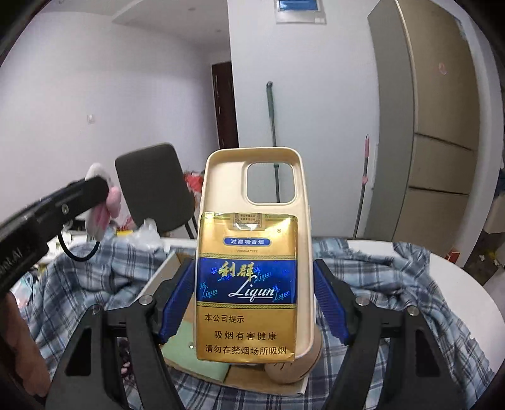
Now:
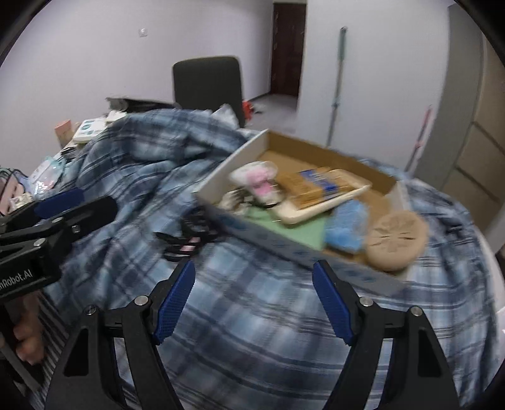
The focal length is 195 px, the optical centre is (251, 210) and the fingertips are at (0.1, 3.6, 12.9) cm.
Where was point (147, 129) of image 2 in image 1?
[82, 265]
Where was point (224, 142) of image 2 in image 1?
[142, 271]
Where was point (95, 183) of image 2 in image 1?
[56, 310]
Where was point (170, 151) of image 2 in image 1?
[102, 285]
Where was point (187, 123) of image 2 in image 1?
[109, 258]
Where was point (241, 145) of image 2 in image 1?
[154, 272]
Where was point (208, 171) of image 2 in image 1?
[134, 298]
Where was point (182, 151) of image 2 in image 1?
[111, 283]
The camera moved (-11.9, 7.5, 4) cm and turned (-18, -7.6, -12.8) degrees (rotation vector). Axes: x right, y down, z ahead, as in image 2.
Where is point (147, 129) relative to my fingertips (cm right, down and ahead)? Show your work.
Same point in image 1: (82, 265)
Lens distortion: too large to triangulate
Estimated depth ≈ 25.4 cm
Right of the camera ≈ -16.4 cm
Down from the camera ≈ -12.7 cm
From the fingertips = (right, down, depth) − fingertips = (-16.4, -12.7, 25.4) − (0.1, 3.6, 12.9) = (-16.5, -16.3, 12.5) cm
Between the fingers? no
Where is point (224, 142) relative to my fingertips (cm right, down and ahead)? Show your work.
Same point in image 1: (142, 271)
Lens distortion: too large to triangulate
Estimated depth ≈ 29.2 cm
Right of the camera ≈ -4.2 cm
Down from the camera ≈ -10.8 cm
From the fingertips = (right, down, depth) − fingertips = (-4.2, -10.8, 29.2) − (0.1, 3.6, 12.9) = (-4.3, -14.4, 16.3) cm
Between the fingers? no
